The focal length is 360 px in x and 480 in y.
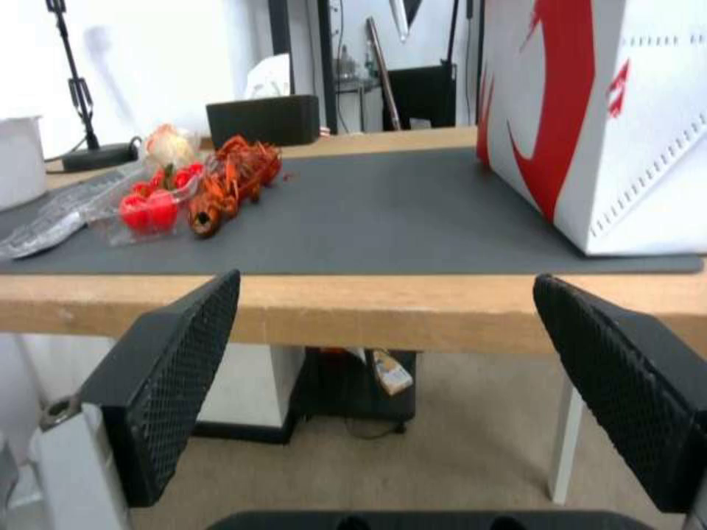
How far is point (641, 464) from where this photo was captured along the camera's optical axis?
0.259ft

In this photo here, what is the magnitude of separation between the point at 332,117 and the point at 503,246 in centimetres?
134.9

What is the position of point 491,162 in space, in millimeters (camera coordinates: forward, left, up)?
(423, -161, 93)

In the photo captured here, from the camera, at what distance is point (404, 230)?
0.307 metres

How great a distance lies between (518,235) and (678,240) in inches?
3.64

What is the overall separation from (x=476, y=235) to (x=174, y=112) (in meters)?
0.847

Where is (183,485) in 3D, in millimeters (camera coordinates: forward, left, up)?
(1100, 532, -505)

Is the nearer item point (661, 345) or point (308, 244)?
point (661, 345)

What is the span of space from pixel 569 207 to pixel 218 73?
81.4cm

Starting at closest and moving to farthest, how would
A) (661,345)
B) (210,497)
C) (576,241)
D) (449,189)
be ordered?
(661,345) → (576,241) → (449,189) → (210,497)

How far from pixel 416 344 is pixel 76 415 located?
0.564 feet

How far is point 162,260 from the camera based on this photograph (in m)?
0.300

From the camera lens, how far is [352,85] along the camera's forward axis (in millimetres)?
1856

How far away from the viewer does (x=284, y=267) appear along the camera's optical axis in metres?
0.268

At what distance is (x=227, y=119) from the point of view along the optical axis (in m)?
0.777

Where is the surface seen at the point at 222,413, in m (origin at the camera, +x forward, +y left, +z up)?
(1.216, 0.454, -0.373)

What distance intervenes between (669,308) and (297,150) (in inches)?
25.18

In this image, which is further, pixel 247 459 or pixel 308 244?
pixel 247 459

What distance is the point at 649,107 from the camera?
20.3 centimetres

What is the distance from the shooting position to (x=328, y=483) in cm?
106.1

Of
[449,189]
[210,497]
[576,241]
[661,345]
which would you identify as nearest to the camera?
[661,345]

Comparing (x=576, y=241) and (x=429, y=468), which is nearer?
(x=576, y=241)

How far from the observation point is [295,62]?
1.081m
